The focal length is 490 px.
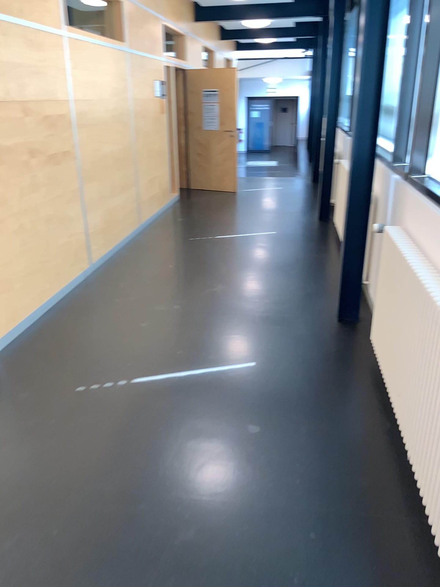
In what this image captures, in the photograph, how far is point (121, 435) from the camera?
2438 millimetres

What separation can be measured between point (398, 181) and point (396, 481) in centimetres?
174

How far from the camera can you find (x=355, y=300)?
3643 mm

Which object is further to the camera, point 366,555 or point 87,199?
point 87,199

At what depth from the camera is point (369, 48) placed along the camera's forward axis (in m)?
3.04

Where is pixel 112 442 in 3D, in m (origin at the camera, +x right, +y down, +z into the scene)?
(-0.52, 0.76, 2.39)

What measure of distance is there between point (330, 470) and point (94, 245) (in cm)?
344

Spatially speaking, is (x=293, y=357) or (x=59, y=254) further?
(x=59, y=254)

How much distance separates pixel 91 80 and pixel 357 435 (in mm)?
3895

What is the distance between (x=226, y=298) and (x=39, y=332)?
58.6 inches

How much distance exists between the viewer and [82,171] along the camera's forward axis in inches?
176

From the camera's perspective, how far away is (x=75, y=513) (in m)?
1.98

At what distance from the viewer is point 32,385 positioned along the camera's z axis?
9.45 ft

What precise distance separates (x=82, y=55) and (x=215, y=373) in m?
3.14

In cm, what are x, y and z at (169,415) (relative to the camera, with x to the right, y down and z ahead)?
(-26, 68, 260)

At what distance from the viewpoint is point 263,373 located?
2.98 m

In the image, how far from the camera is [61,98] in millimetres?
3996

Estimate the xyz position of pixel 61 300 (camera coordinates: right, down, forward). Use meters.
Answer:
(-1.31, 0.11, 4.06)

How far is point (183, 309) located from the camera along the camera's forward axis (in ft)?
12.7

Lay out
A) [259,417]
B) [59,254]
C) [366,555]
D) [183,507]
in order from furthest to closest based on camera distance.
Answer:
1. [59,254]
2. [259,417]
3. [183,507]
4. [366,555]

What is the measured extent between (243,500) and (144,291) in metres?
2.49

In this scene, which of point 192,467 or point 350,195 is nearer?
point 192,467

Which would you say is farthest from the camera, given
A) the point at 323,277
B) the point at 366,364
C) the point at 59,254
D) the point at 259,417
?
the point at 323,277
